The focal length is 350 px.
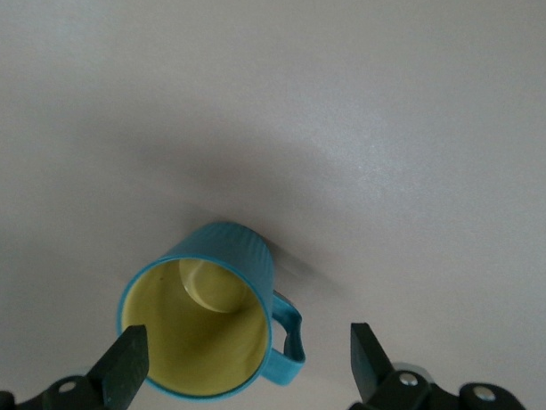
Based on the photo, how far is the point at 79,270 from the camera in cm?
27.3

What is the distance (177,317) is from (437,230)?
0.659ft

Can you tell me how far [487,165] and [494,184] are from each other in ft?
0.049

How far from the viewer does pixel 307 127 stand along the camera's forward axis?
0.248m

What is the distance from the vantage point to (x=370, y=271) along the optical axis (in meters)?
0.264

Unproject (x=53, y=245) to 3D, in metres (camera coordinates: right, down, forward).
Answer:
(-0.174, 0.032, 0.271)

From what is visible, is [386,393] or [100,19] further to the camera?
[100,19]

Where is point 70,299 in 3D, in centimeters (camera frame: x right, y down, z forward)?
(-16.4, 7.6, 27.7)

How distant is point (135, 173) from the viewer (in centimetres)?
25.9

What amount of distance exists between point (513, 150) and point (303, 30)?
172 mm

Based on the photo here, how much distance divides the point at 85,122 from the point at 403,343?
298 mm

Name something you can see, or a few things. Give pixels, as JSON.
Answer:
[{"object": "handle", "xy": [288, 338]}]

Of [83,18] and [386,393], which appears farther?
[83,18]

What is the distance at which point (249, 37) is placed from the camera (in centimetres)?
24.0

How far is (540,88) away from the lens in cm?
23.7

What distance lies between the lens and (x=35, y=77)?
0.821 ft

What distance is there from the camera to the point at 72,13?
0.242 metres
